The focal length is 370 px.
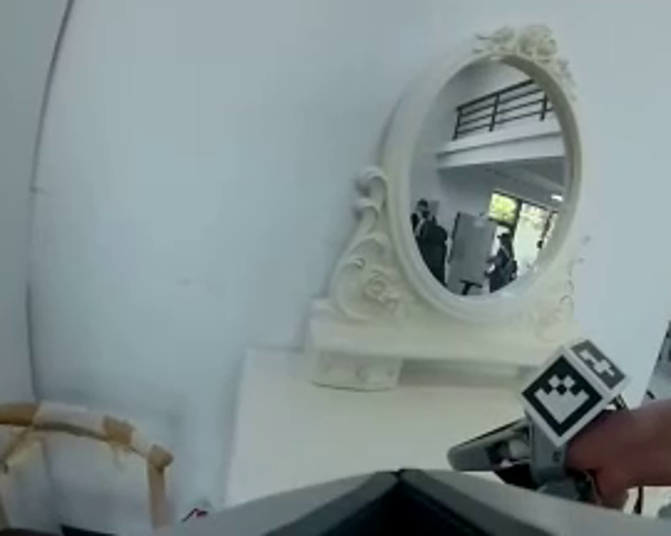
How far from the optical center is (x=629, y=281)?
3.131ft

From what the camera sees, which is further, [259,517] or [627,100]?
[627,100]

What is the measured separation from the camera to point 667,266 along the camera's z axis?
3.234 ft

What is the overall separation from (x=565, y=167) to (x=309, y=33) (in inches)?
27.76

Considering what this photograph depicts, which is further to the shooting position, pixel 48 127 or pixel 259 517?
pixel 48 127

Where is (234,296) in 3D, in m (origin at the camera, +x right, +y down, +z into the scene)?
(-0.220, 0.061, 0.809)

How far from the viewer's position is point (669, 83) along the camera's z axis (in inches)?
33.59

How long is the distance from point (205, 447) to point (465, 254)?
2.653ft

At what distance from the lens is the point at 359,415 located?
2.107ft

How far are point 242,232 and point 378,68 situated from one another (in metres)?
0.453

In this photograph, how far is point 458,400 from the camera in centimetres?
76.5

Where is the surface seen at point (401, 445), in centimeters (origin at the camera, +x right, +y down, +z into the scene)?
(10.6, 29.8, 57.7)

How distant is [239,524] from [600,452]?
31.6 cm

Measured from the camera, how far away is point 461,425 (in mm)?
665

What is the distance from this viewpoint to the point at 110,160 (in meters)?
0.731

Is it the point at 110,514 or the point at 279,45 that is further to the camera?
the point at 110,514

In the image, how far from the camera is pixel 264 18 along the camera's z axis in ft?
2.333

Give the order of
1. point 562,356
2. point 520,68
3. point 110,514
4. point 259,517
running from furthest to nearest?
point 110,514 > point 520,68 > point 562,356 > point 259,517

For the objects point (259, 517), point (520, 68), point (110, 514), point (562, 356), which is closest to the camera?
point (259, 517)

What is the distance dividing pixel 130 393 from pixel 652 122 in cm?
161.5

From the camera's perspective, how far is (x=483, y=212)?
33.90 inches

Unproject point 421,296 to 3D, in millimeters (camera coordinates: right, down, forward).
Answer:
(187, 62, 800)

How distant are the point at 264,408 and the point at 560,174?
2.946 feet
